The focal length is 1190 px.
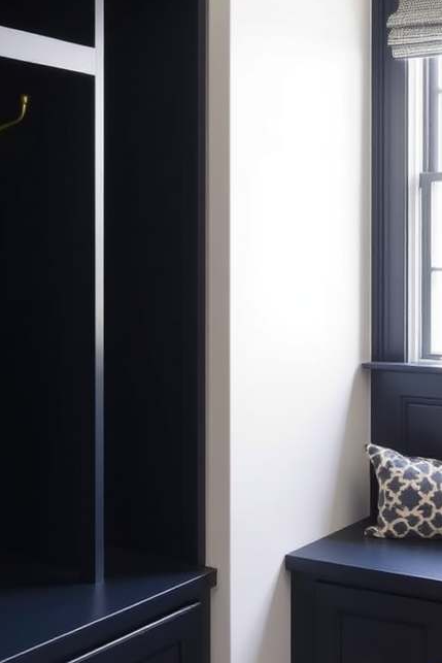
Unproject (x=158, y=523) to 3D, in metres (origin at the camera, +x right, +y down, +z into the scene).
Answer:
(-0.16, 0.49, 3.04)

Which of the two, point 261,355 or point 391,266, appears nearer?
point 261,355

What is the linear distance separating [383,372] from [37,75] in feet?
4.95

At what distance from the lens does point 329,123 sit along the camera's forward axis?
3416 millimetres

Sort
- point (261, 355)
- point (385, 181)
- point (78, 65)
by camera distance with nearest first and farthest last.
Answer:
point (78, 65)
point (261, 355)
point (385, 181)

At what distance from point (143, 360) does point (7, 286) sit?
1.35ft

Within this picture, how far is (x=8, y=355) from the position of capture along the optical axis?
2.89 metres

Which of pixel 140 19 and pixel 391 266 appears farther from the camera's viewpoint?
pixel 391 266

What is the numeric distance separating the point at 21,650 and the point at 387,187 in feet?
6.49

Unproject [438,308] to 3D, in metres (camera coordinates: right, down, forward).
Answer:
(0.68, -0.07, 3.71)

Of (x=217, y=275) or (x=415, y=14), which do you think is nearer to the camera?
(x=217, y=275)

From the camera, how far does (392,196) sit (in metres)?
3.70

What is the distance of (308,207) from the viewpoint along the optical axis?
10.9ft

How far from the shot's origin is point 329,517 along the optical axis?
137 inches

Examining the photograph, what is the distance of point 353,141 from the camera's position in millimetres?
3583

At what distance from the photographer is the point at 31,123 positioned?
278cm

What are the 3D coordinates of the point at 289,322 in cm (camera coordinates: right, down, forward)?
(18, -3, 323)

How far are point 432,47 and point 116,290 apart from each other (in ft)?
4.12

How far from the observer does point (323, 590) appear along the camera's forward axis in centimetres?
321

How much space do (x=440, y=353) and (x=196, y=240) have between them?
110cm

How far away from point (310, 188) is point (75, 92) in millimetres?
883

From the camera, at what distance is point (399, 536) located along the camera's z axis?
3.43 m

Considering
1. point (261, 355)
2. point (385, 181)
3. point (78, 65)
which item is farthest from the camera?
point (385, 181)
